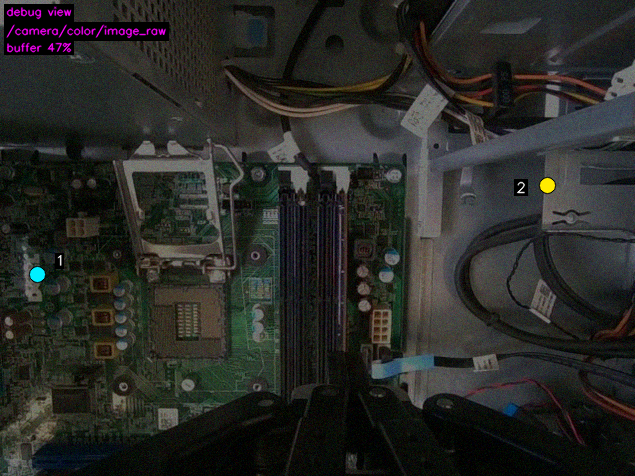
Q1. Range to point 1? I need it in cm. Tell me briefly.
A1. Roughly 21.0 cm.

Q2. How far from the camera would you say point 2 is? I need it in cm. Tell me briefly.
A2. 16.8 cm or so.

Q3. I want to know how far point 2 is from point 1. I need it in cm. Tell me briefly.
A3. ~25.8 cm

